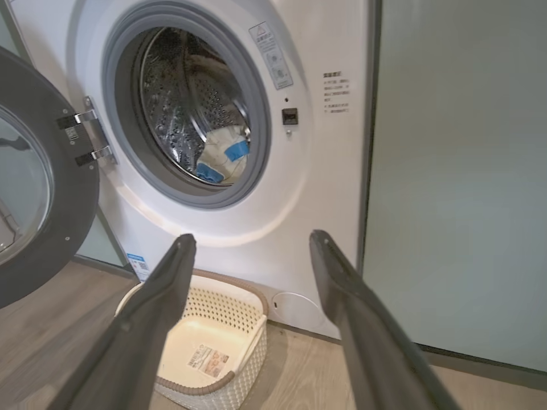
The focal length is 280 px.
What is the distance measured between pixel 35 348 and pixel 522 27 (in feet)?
3.538

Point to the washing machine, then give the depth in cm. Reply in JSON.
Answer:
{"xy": [322, 187], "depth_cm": 39.4}

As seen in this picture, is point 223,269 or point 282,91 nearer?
point 282,91

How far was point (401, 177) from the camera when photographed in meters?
0.350

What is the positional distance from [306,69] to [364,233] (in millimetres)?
239

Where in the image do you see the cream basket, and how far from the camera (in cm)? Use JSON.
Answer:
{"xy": [231, 392], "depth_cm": 42.5}

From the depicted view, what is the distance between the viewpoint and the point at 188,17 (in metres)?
0.343

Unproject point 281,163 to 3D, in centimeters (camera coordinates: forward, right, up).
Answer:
(41.4, 1.1, 6.2)

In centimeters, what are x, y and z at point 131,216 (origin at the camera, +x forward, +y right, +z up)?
(60.7, -32.5, -2.6)

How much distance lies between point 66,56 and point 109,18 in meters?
0.122

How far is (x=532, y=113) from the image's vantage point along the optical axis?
27.3cm

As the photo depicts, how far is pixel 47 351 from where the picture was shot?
64.7 centimetres

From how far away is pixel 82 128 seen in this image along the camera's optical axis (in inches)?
18.77

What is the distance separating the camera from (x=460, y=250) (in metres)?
0.374

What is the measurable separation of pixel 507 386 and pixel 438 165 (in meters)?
0.464

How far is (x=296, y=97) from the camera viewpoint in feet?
1.159

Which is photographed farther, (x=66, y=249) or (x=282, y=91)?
(x=66, y=249)

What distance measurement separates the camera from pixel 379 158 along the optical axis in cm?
34.7

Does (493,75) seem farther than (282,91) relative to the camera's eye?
No
